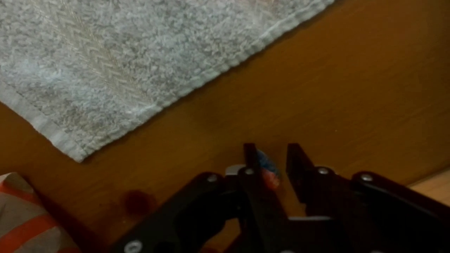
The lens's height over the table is sixteen centimetres.
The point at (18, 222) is three centimetres above the table.
